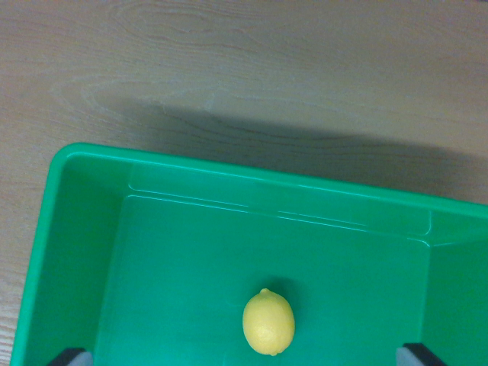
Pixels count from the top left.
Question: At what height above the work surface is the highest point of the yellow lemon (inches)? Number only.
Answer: 2.1

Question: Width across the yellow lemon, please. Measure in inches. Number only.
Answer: 2.3

